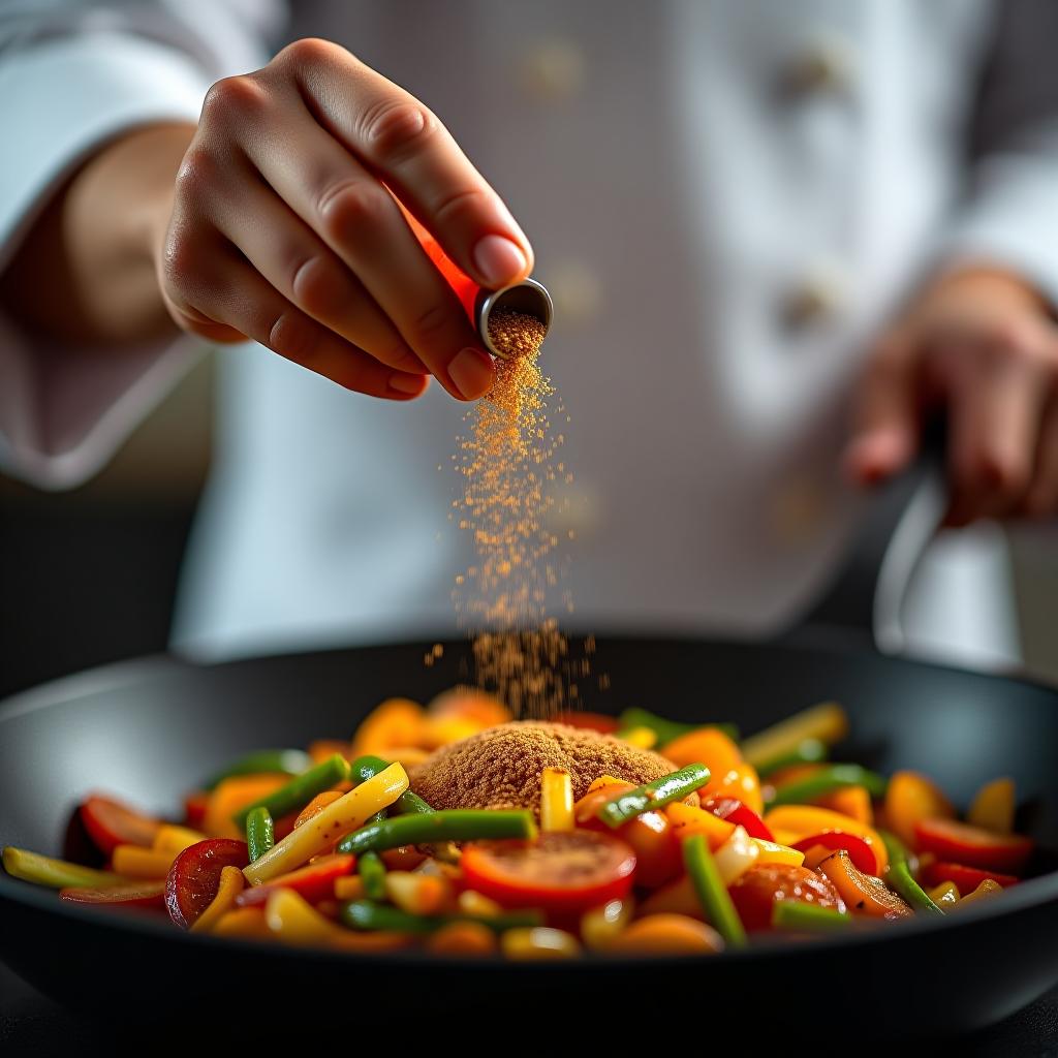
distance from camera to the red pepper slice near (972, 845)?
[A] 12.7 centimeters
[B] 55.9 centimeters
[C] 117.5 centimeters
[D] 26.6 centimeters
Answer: B
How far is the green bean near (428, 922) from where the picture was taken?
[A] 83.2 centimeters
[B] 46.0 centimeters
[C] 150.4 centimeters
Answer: B
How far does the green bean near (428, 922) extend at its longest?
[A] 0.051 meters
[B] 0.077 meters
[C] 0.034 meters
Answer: A
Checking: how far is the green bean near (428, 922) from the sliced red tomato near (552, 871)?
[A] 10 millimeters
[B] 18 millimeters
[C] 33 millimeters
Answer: C
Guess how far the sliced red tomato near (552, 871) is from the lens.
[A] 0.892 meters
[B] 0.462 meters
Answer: B
